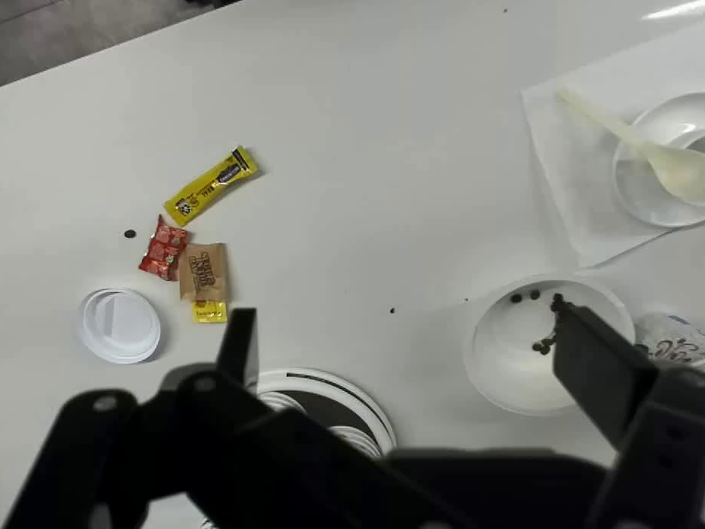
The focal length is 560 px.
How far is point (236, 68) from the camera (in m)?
0.512
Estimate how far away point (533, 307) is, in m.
0.565
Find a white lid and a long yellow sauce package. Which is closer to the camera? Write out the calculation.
White lid: pixel (121, 325), depth ≈ 62.2 cm
Long yellow sauce package: pixel (211, 186), depth ≈ 54.5 cm
Comparison: 54.5 < 62.2
Closer: long yellow sauce package
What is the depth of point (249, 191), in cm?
55.2
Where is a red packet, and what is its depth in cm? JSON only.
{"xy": [165, 251], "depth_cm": 57.7}
